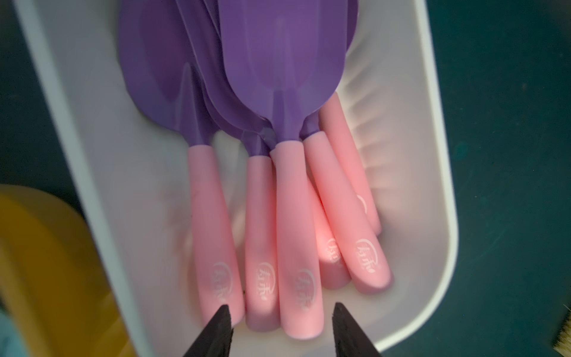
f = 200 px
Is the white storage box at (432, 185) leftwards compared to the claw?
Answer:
No.
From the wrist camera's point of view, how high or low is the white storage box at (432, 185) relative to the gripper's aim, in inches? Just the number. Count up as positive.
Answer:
+1.6
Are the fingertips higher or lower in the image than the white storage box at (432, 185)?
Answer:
Lower.
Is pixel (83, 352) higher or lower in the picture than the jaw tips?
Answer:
Lower.
